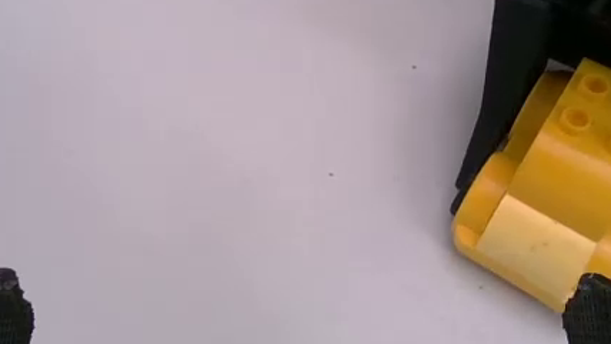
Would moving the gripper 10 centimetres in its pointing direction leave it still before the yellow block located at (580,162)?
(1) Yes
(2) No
2
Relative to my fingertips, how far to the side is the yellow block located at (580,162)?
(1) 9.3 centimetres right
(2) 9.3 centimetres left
1
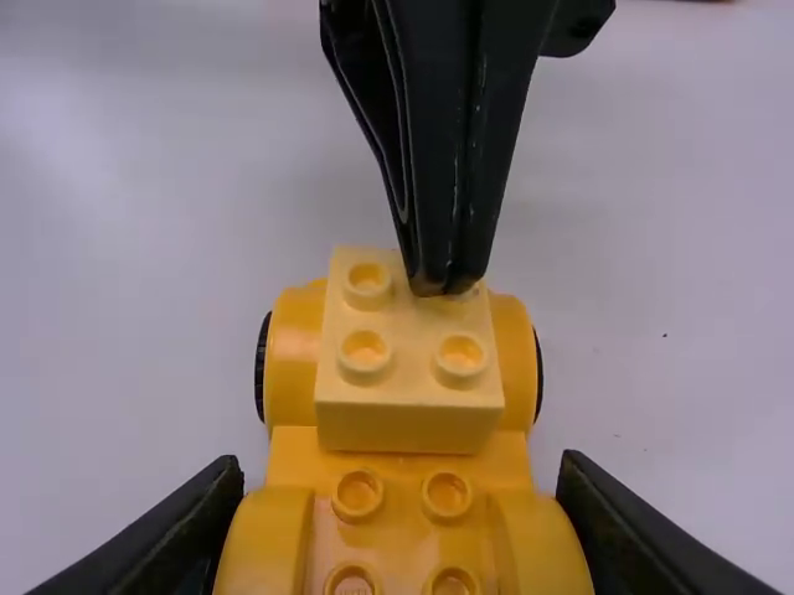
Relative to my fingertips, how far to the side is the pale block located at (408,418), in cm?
0.1 centimetres right
